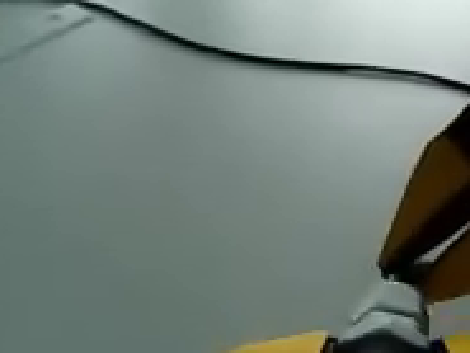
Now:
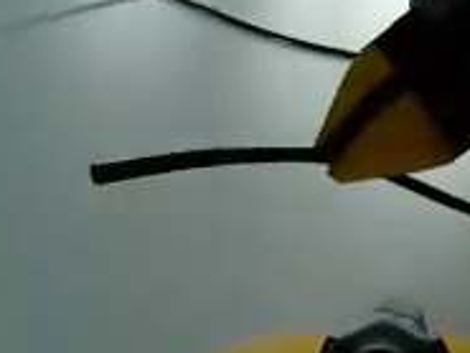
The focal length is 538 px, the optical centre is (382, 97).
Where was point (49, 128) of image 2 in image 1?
[22, 183]
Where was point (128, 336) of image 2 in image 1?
out of view
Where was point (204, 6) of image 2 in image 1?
[157, 28]
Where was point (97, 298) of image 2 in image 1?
out of view
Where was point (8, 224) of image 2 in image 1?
out of view
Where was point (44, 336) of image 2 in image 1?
out of view
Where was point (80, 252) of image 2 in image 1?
[68, 312]
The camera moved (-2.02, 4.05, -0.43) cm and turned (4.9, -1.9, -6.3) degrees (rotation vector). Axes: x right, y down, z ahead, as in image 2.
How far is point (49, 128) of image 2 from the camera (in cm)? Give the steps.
Match in image 1: (22, 183)
Lens distortion: too large to triangulate
Depth ≈ 33.9 cm
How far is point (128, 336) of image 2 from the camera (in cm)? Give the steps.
Match in image 1: out of view, so can't triangulate
Depth ≈ 22.4 cm
